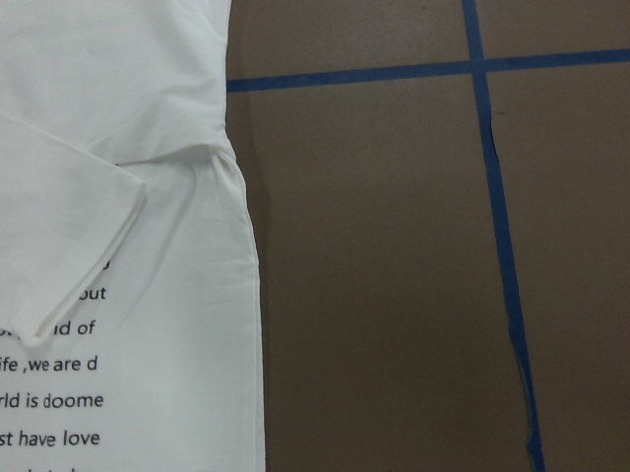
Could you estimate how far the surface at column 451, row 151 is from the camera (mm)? 314
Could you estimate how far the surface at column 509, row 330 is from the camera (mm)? 288
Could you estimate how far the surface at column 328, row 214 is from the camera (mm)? 308
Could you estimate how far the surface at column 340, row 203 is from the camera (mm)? 309
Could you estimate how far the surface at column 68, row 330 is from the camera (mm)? 293
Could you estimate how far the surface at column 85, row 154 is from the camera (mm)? 318
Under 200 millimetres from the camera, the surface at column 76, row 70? no
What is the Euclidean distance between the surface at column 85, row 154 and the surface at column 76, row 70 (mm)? 69
